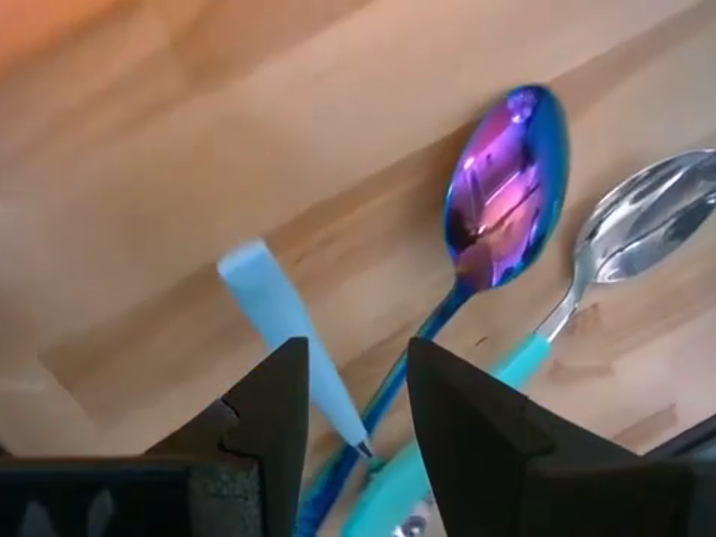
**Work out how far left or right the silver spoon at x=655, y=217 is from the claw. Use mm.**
Right: 115 mm

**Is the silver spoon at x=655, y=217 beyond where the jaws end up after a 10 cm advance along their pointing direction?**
No

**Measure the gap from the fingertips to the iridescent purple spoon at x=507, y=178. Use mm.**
80 mm

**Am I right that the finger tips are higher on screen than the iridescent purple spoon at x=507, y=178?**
No

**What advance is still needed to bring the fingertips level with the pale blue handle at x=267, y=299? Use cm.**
4.8 cm

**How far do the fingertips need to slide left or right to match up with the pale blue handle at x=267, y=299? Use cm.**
Left: 2.6 cm

